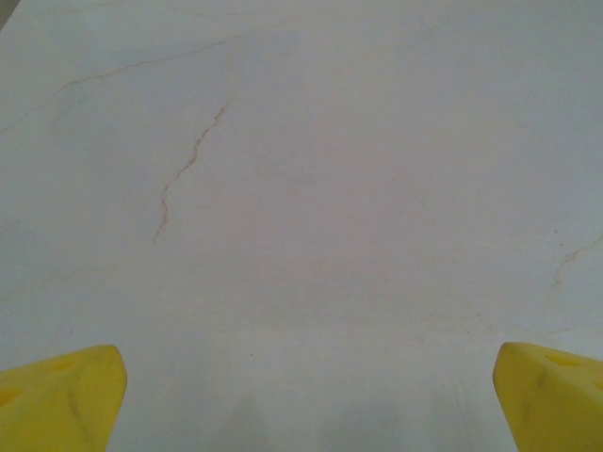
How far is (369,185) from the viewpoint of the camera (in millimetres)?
182

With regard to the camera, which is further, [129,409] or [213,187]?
[213,187]

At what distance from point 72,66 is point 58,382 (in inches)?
10.73

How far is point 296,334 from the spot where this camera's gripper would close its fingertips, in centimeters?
5.9

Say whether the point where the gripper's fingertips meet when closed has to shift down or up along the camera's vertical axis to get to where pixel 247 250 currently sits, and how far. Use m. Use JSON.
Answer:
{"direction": "up", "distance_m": 0.023}

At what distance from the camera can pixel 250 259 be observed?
0.562 ft

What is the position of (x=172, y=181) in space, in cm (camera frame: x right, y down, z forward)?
(-7.0, -2.4, 20.1)

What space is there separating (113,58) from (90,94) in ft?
0.120

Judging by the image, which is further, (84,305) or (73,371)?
(84,305)

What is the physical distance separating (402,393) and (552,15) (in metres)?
0.240

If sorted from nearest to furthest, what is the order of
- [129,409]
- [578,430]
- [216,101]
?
[578,430] → [129,409] → [216,101]

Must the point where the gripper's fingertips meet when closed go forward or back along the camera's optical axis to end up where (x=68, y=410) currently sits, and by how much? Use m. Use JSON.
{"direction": "back", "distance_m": 0.019}

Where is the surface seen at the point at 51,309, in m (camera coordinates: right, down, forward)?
(-0.118, 0.040, 0.173)

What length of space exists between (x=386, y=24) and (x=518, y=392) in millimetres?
232

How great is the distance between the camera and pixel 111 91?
9.71 inches

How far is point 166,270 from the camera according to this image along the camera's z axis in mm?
174

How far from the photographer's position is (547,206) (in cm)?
16.4

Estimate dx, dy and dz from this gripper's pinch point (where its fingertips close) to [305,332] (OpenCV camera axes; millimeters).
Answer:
(0, 9, 58)

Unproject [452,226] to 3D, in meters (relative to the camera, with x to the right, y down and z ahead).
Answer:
(0.068, 0.000, 0.166)

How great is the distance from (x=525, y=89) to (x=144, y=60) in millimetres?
243

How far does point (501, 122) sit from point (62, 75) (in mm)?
291

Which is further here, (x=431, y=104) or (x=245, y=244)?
(x=431, y=104)

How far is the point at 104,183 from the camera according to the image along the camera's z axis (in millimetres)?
207

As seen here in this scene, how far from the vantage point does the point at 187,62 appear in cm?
25.1

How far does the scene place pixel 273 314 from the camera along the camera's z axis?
15.7 centimetres

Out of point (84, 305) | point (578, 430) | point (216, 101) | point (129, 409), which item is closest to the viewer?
point (578, 430)

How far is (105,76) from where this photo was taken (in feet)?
0.839
